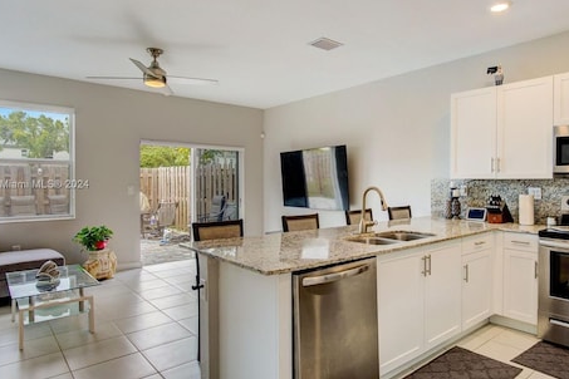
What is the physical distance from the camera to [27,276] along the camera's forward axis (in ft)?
13.2

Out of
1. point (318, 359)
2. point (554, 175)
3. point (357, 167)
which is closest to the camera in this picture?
point (318, 359)

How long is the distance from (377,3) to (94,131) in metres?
4.53

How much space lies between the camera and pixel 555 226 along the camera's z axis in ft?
9.86

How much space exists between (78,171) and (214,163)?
2192 millimetres

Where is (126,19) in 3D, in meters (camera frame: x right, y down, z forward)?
(-1.34, -1.48, 3.38)

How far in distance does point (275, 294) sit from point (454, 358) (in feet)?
5.77

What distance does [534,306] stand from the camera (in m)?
2.91

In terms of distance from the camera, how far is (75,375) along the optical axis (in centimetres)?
280

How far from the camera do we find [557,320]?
2754 mm

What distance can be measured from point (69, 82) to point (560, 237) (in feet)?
20.2

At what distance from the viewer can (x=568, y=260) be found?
267 centimetres

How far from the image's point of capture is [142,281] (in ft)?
17.2

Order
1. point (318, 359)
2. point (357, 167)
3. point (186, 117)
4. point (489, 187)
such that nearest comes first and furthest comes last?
point (318, 359)
point (489, 187)
point (357, 167)
point (186, 117)

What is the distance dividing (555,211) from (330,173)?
9.97ft

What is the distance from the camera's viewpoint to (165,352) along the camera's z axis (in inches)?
122

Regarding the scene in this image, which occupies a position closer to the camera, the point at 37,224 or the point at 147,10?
the point at 147,10

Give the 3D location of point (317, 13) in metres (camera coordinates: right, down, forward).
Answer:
(0.29, -1.48, 3.07)

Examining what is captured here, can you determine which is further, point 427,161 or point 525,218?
point 427,161

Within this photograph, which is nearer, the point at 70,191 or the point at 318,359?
the point at 318,359

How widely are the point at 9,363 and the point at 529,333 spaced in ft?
13.7

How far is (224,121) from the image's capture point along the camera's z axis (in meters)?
6.91

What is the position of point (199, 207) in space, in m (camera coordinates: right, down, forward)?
(-1.51, 0.33, 7.01)
